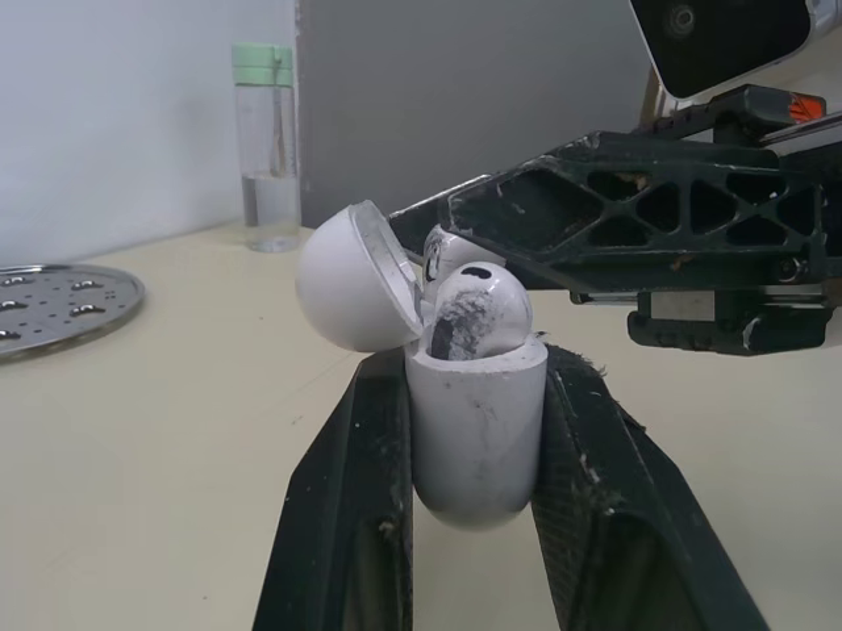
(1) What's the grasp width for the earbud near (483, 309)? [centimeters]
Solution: roughly 1.4cm
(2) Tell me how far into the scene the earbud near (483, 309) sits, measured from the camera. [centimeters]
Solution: roughly 7.2cm
